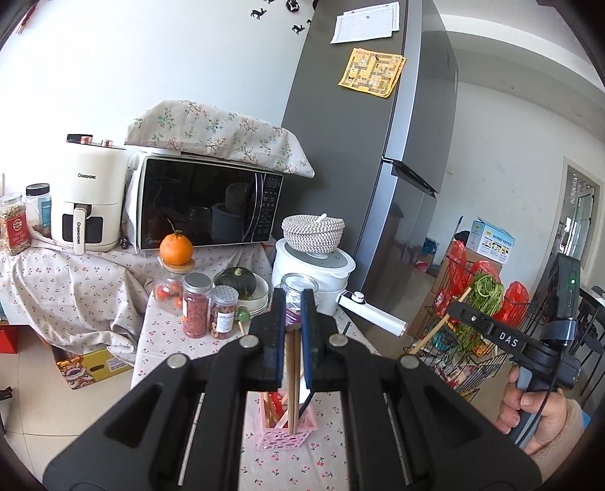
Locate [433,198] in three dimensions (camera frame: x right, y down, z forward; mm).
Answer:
(804, -222, 1142)

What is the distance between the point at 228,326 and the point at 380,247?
54.4cm

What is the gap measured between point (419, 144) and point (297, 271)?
0.638 metres

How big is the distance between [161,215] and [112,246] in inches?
7.51

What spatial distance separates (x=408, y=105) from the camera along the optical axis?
59.9cm

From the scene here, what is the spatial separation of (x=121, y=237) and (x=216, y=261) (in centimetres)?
32.1

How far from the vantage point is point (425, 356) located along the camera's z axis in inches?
24.02

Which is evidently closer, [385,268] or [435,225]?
[385,268]

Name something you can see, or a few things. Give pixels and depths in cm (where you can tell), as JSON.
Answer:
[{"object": "pink perforated holder", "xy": [275, 439]}, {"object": "air fryer", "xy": [89, 196]}, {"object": "microwave", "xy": [204, 204], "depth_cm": 60.6}, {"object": "bowl", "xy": [260, 292], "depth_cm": 59.6}, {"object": "holder stand jars", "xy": [197, 310], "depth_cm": 43.4}, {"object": "orange", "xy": [176, 249], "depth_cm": 47.7}]

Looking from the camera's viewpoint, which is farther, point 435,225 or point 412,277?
point 435,225

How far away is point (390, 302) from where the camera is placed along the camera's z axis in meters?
1.213

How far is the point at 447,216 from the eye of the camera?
94.46 inches

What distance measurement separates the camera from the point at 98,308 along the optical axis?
455 millimetres

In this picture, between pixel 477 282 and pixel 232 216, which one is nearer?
pixel 477 282

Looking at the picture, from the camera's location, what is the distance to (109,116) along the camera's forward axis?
1.753 feet

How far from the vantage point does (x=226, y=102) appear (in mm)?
815

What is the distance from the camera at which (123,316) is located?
49.8 cm

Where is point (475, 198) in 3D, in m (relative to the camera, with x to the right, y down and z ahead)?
(2.197, -0.462, 2.123)
